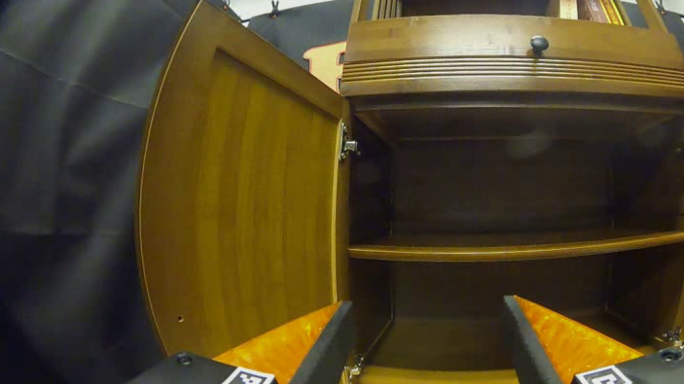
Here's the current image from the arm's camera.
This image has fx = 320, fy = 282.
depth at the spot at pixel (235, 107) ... 249 mm
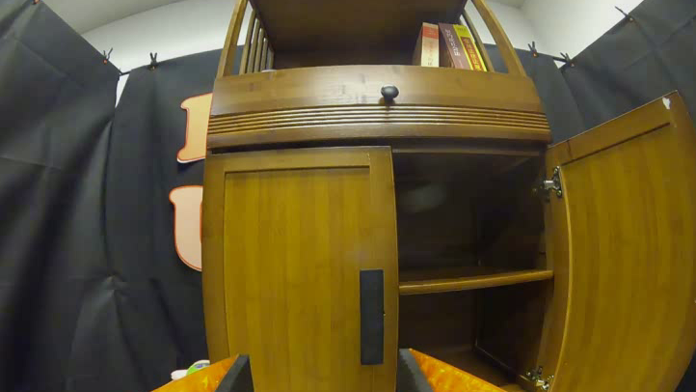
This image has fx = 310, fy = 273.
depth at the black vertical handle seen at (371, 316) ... 363 mm
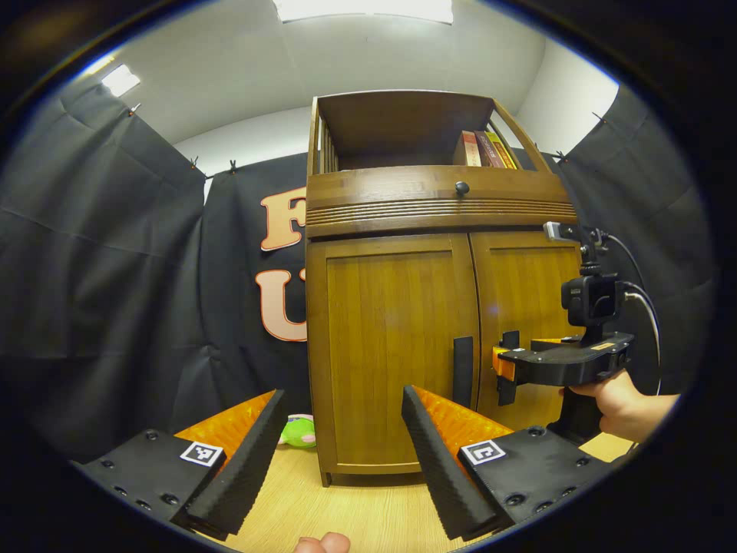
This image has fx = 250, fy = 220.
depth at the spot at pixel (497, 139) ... 591 mm
